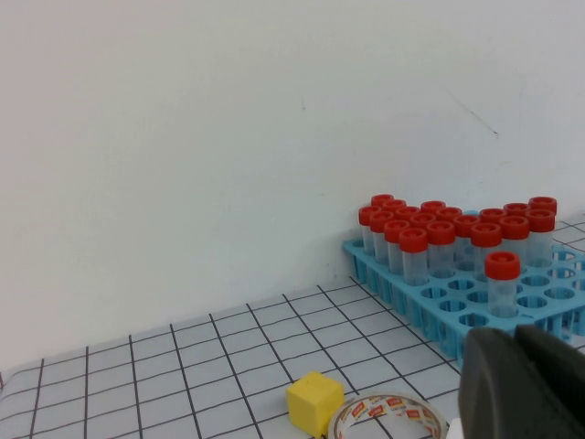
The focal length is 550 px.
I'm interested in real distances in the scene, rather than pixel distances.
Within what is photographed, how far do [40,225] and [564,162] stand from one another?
0.711 meters

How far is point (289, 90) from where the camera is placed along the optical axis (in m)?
0.632

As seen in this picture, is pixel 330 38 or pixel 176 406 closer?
pixel 176 406

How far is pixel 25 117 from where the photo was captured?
54.0 centimetres

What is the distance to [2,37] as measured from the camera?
1.682ft

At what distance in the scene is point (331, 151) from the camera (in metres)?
0.675

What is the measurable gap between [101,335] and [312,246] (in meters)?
0.270

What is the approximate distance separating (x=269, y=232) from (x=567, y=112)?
469 millimetres

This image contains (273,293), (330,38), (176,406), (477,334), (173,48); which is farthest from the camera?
(273,293)

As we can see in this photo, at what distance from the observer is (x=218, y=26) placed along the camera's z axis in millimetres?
581

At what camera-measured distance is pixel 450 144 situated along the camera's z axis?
2.425ft

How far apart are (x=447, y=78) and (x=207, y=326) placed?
1.404ft

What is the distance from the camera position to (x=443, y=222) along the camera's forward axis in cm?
59.8

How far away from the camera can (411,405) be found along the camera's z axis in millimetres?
468

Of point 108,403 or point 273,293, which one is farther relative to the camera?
point 273,293

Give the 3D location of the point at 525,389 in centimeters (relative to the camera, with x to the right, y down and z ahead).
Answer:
(3.6, 2.5, 8.7)

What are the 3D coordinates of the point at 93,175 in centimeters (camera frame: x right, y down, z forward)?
(-20.8, -5.2, 57.9)

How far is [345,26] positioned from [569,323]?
0.393 metres

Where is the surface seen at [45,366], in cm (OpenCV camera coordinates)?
(-26.8, 15.2, 60.3)

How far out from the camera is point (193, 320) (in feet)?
2.192

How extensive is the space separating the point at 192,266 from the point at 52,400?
0.652 ft

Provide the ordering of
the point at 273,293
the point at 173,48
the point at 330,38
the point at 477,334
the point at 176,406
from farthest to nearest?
1. the point at 273,293
2. the point at 330,38
3. the point at 173,48
4. the point at 176,406
5. the point at 477,334

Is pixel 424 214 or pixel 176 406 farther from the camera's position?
pixel 424 214
